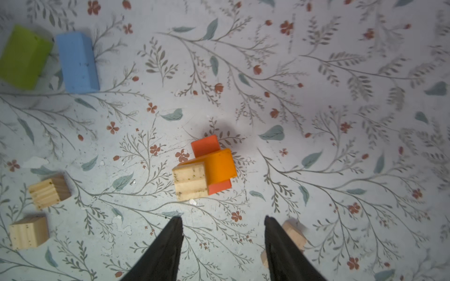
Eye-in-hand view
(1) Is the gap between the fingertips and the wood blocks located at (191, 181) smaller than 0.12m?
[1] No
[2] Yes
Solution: 2
